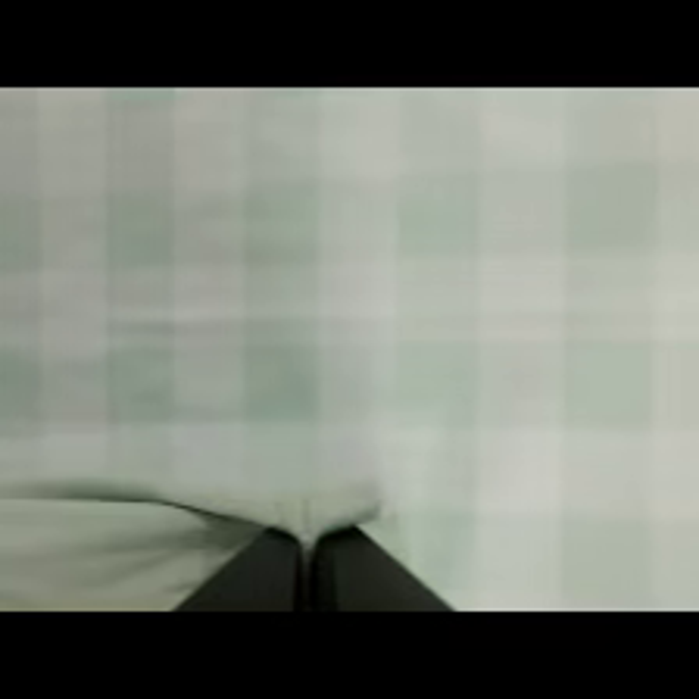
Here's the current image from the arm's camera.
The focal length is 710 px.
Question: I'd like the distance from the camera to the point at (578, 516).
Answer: 34.9 centimetres

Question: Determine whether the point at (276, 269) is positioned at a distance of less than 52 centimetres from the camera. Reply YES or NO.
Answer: YES

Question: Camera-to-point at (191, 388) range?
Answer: 38.5 centimetres

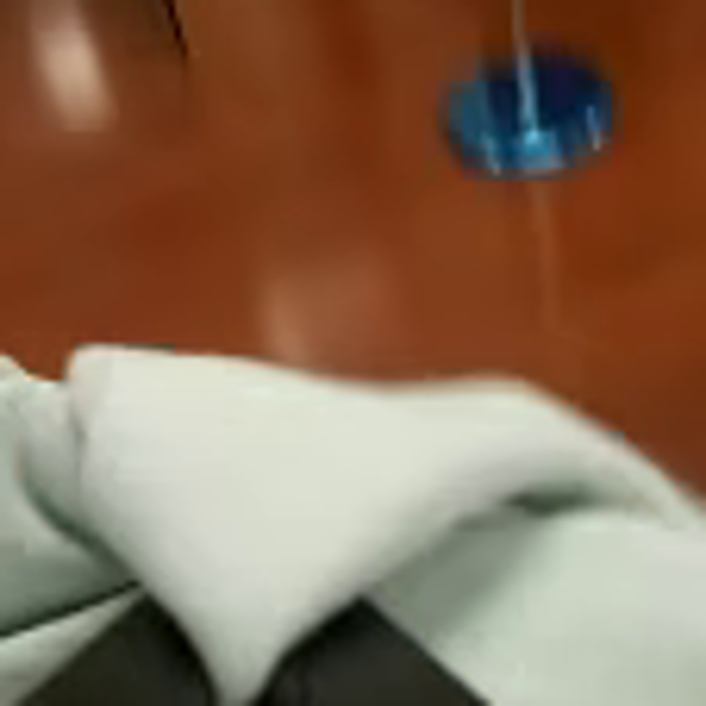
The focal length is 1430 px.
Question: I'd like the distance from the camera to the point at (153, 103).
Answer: 100.3 centimetres

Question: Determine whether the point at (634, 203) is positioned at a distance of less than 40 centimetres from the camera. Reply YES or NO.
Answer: NO

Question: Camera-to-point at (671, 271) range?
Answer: 80.3 centimetres

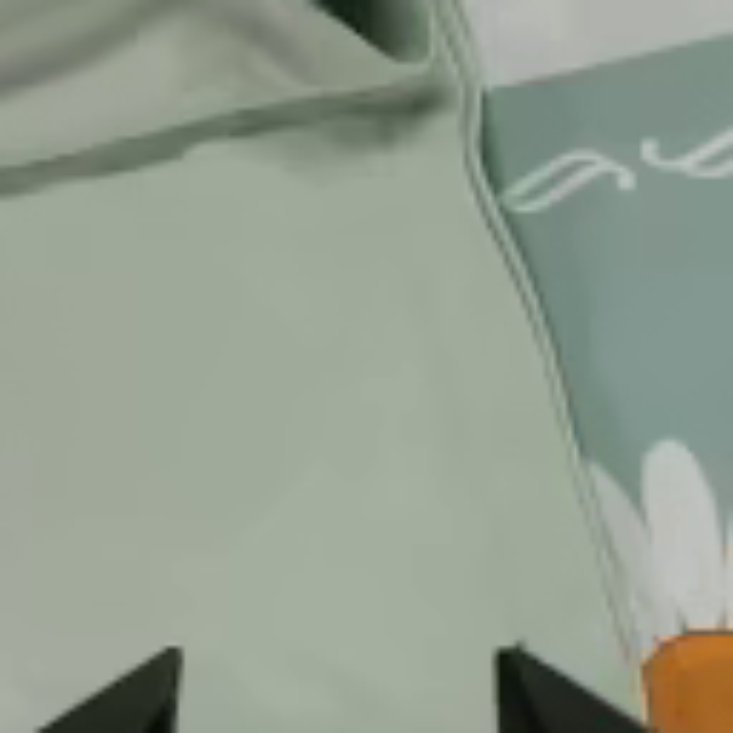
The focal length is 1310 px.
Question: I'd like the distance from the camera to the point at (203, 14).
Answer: 26.6 centimetres

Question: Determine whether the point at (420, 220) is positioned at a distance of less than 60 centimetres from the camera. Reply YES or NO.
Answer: YES

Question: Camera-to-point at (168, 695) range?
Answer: 17.4 centimetres

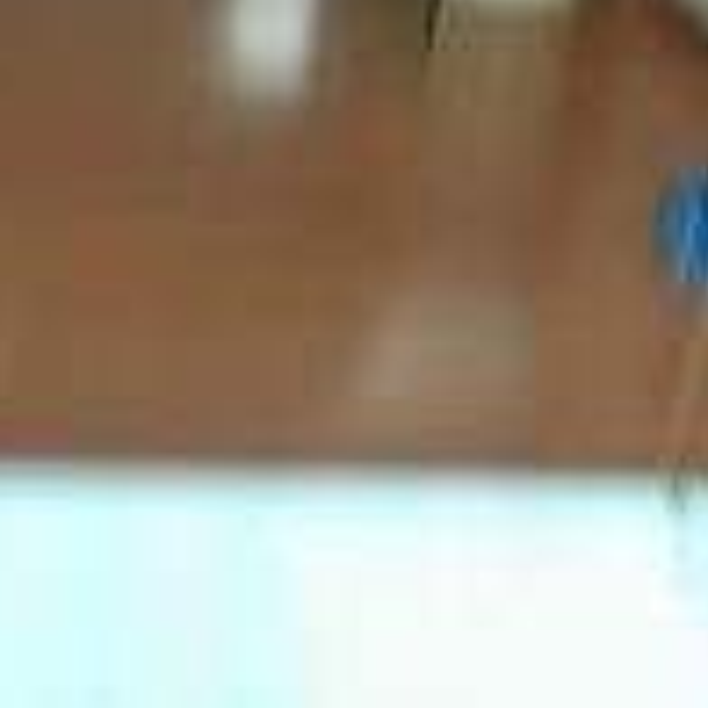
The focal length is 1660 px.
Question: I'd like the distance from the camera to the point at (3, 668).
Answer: 80.2 centimetres

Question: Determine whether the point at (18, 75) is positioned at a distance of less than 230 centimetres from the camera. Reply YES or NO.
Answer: YES

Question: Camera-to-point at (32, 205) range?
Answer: 104.3 centimetres

